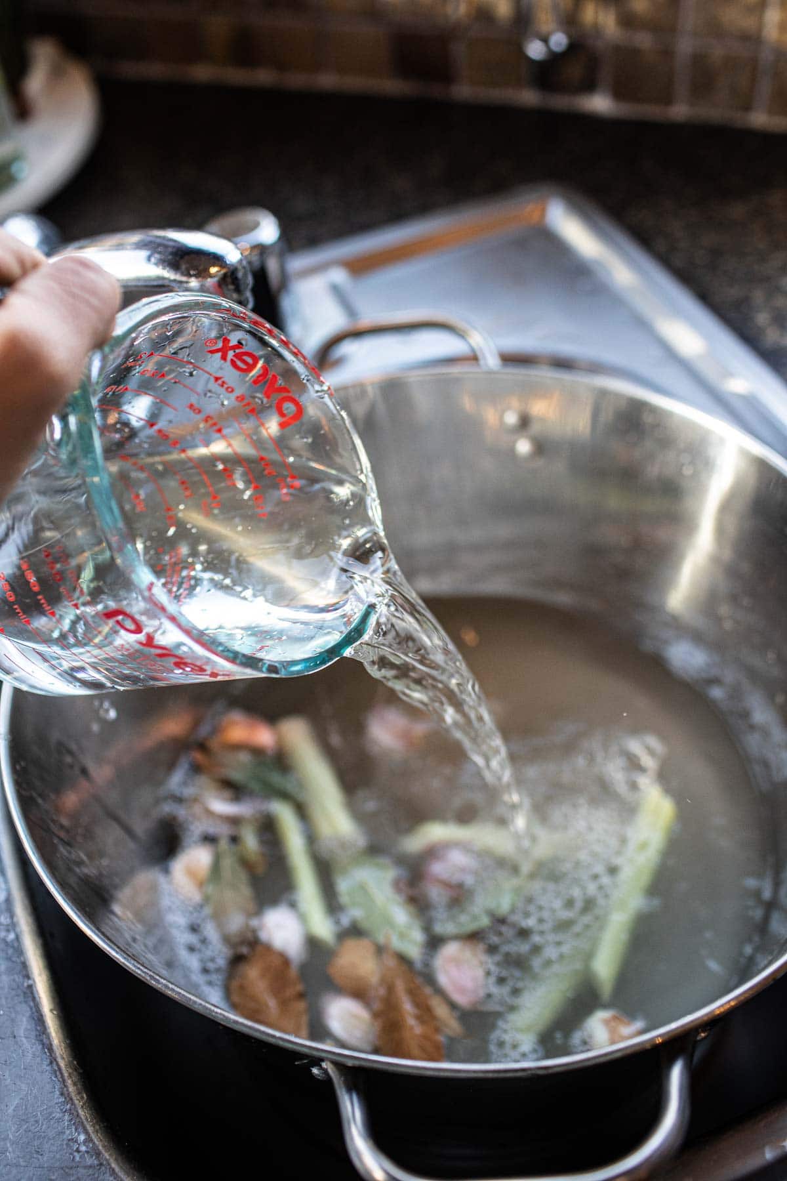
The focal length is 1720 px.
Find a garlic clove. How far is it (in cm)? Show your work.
Position in the image: (462, 971)
Edges: (457, 939), (466, 1008)
Apparent size = sqrt((466 - 457)^2 + (1008 - 939)^2) = 70 px
Real size ≈ 2.8 cm
Depth = focal length * real size / apparent size = 1720 * 2.8 / 70 = 68.8 cm
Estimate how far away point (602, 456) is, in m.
0.782
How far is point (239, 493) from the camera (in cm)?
63.8
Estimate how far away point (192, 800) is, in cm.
76.3
